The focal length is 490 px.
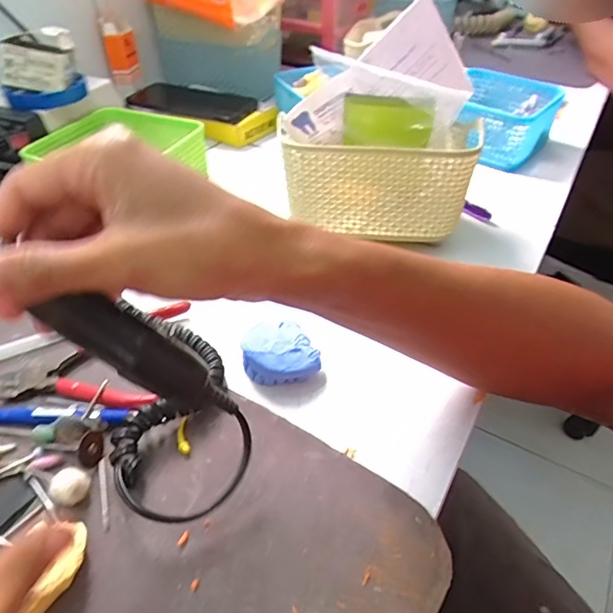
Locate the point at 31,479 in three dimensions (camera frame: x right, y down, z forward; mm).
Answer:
(-152, 95, 268)

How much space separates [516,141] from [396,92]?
0.21 m

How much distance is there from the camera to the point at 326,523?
0.26m

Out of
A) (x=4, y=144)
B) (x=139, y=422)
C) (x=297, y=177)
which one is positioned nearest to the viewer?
(x=139, y=422)

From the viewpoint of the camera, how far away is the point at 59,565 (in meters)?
0.22

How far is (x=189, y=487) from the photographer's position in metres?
0.27

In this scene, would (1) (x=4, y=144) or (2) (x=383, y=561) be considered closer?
(2) (x=383, y=561)

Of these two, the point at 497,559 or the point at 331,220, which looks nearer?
the point at 331,220

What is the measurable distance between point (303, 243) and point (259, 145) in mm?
423

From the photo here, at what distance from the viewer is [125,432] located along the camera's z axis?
0.28 m

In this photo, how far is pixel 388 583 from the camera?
23.6cm

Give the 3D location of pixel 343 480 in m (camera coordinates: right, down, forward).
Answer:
(0.021, 0.098, 0.274)

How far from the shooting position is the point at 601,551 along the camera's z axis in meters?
0.89

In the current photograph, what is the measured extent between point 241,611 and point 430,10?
431 mm

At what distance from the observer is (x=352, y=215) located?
1.342 feet

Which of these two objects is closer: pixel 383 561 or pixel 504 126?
pixel 383 561

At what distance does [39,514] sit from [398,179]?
32.8cm

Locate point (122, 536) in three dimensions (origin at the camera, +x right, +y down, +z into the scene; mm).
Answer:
(-94, 118, 249)

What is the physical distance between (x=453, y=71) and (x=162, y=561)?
1.418 feet

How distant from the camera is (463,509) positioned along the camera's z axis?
1.839 feet

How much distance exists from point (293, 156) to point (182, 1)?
33.6 centimetres

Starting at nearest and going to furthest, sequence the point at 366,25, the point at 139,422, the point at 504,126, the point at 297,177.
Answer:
the point at 139,422 < the point at 297,177 < the point at 504,126 < the point at 366,25

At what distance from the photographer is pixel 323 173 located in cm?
38.9
